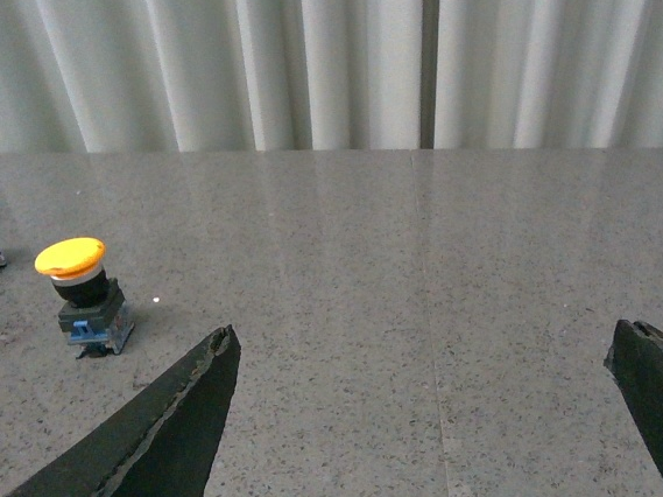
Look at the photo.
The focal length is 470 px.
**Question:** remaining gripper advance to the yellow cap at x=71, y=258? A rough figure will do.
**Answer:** 16 centimetres

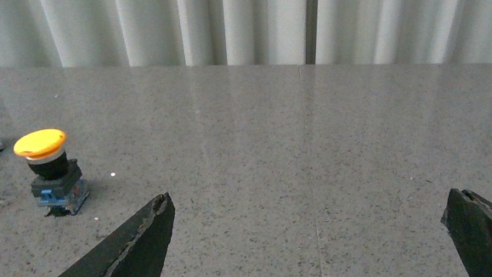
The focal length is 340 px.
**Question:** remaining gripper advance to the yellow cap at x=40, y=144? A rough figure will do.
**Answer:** 16 centimetres

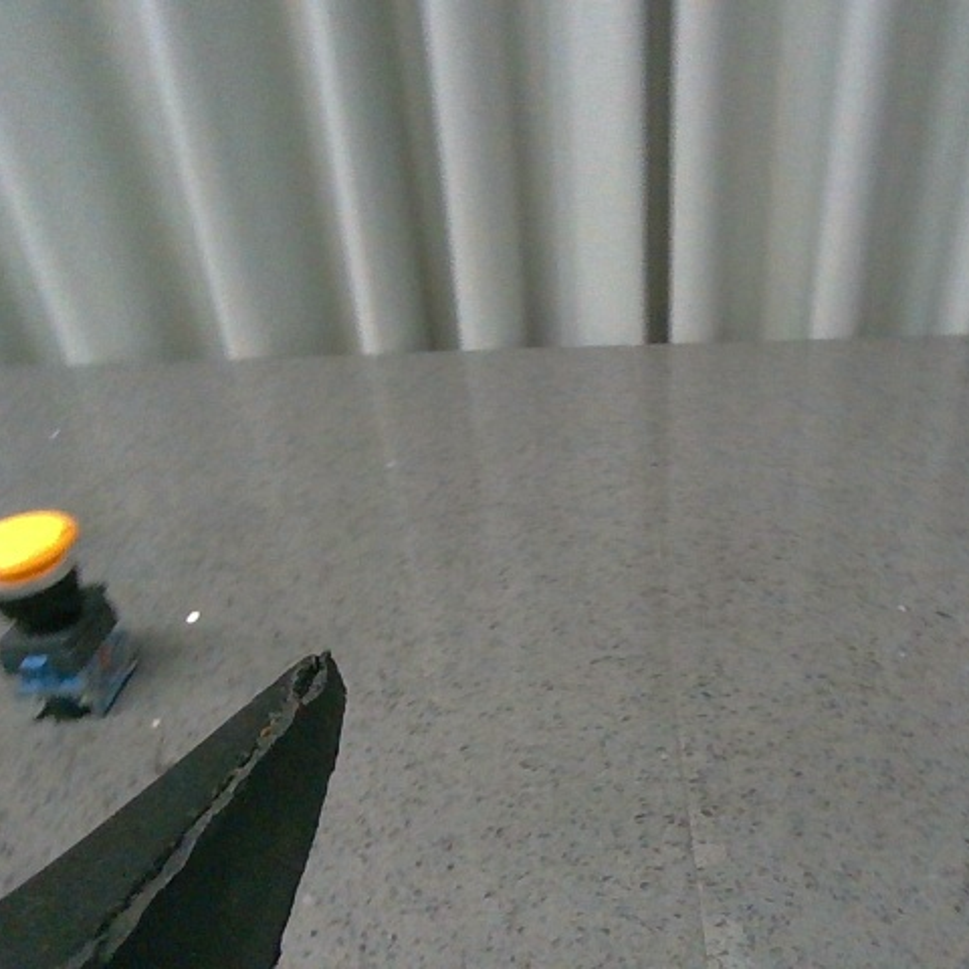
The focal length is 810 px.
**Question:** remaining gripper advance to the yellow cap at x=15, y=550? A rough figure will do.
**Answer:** 16 centimetres

